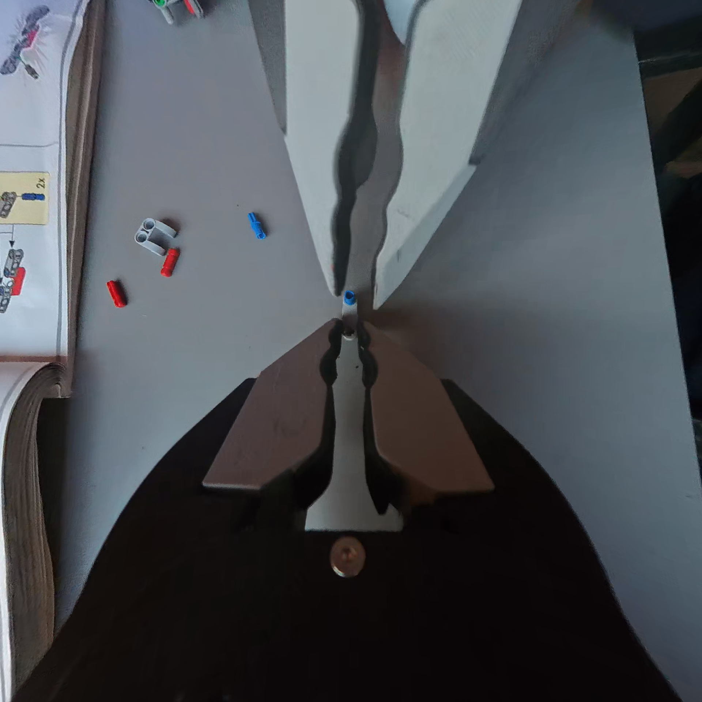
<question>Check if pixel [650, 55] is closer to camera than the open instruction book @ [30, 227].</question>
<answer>No.</answer>
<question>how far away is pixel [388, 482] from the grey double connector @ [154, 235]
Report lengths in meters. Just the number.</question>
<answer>0.175</answer>
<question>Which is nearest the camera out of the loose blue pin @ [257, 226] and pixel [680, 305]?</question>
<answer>loose blue pin @ [257, 226]</answer>
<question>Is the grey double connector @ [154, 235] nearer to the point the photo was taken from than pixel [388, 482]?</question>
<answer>No.</answer>
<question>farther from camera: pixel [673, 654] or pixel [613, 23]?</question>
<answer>pixel [613, 23]</answer>
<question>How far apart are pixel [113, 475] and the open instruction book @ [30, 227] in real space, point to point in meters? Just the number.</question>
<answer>0.142</answer>
